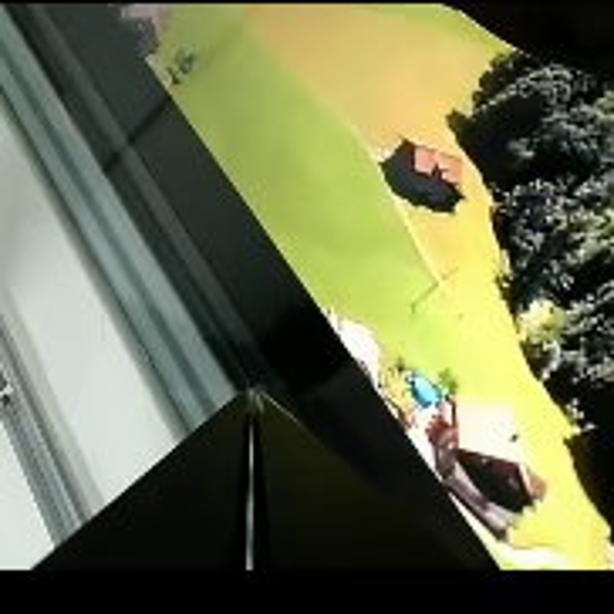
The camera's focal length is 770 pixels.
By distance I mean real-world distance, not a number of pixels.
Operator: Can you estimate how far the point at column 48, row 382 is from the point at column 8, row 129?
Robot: About 207 mm
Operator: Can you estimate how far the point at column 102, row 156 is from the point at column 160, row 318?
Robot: About 133 mm
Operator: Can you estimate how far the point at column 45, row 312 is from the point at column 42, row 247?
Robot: About 49 mm
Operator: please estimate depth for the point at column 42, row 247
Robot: About 530 mm
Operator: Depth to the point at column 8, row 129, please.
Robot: About 573 mm
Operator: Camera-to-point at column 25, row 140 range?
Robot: About 562 mm
